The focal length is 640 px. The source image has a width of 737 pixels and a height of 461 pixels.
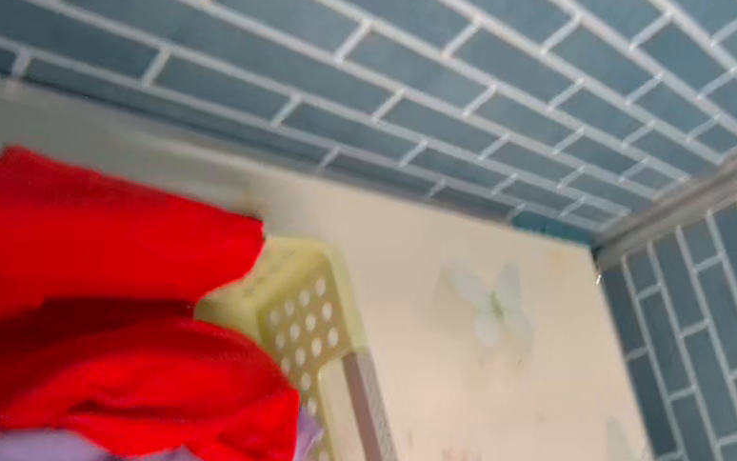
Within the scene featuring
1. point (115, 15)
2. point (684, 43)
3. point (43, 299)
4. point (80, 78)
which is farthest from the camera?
point (684, 43)

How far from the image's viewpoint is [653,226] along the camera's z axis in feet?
2.431

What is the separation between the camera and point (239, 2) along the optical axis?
1.337 ft

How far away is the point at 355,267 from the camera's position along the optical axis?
20.42 inches

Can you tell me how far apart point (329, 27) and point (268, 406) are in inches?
9.08

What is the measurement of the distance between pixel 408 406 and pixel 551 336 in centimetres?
23.2

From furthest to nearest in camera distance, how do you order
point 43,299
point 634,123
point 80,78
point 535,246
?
point 535,246, point 634,123, point 80,78, point 43,299

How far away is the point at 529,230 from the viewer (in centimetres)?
75.8

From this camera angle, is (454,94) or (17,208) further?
(454,94)

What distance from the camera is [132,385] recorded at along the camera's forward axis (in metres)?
0.288

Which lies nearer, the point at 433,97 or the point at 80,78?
the point at 80,78

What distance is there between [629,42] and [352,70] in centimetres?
22.1

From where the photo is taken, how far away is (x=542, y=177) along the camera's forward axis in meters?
0.659

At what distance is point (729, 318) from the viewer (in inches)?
25.82

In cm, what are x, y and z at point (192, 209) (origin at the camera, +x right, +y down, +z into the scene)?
(-7.8, -0.8, 32.1)

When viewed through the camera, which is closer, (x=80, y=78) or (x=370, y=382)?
(x=370, y=382)

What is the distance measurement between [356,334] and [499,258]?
1.100 feet

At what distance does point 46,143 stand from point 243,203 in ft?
0.393

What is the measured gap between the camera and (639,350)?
738 millimetres

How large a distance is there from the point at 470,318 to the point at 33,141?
35.4 centimetres

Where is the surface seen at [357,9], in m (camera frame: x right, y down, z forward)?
(-0.003, -0.130, 0.423)

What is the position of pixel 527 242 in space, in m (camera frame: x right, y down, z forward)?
(0.183, 0.015, 0.704)

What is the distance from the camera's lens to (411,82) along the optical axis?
0.497 m
